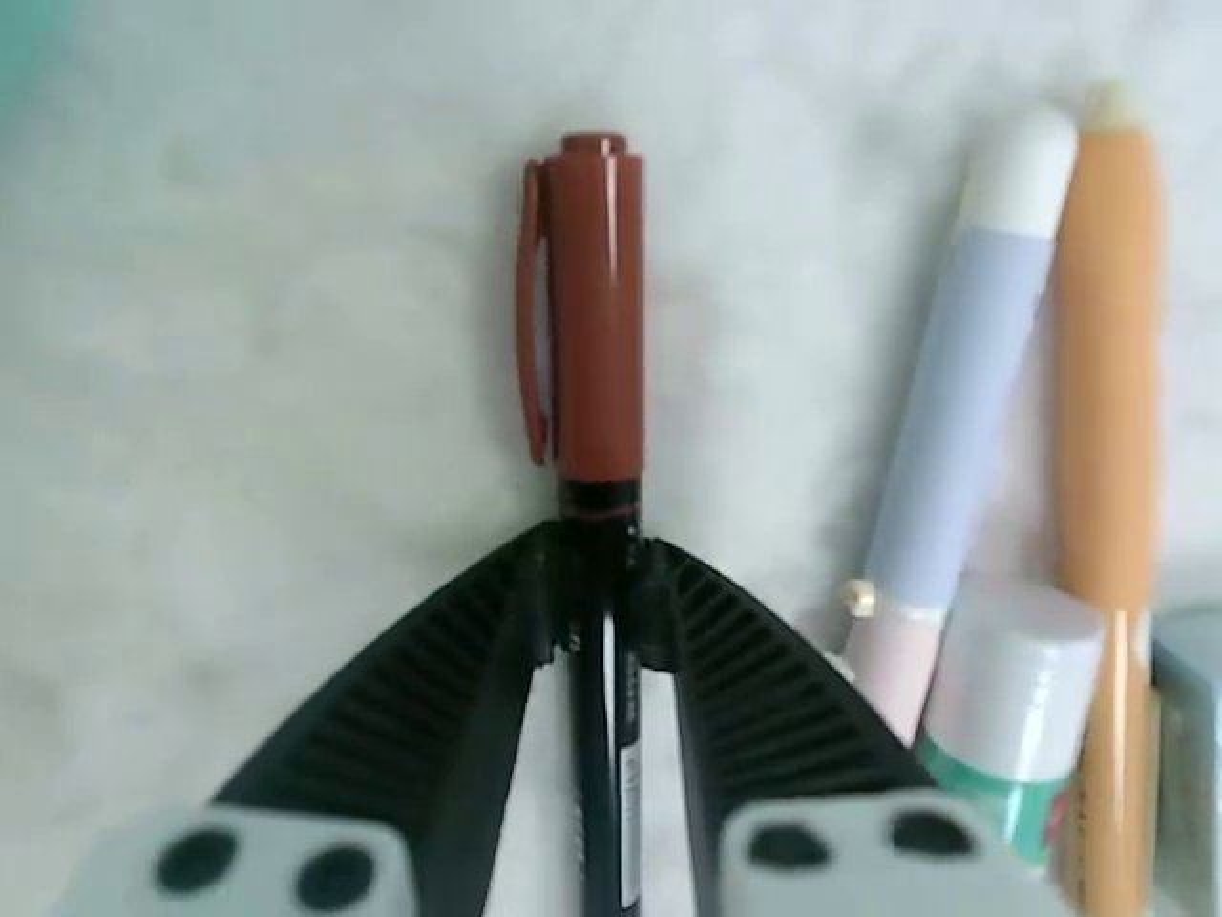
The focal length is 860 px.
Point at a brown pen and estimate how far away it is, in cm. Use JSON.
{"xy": [583, 306], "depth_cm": 11.1}
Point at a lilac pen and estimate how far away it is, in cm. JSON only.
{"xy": [955, 402], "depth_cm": 11.5}
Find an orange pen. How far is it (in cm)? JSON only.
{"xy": [1108, 383], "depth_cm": 11.7}
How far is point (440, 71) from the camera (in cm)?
10.8
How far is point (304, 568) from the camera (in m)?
0.12
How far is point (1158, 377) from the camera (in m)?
0.12
